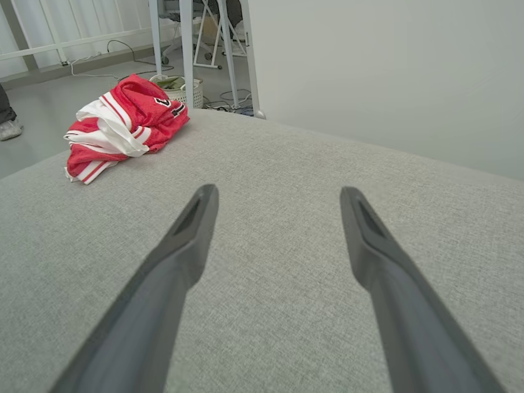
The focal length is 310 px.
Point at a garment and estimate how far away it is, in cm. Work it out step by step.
Location: (136, 100)
Endpoints: (66, 166), (167, 96)
Size in pixels = sqrt((167 - 66)^2 + (166 - 96)^2) = 123 px
Physical size ≈ 16.8 cm
Distance from the camera = focal length * physical size / size in pixels = 310 * 16.8 / 123 = 42.3 cm
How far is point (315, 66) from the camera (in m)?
0.693
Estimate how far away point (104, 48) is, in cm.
279.5
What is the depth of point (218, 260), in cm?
25.4
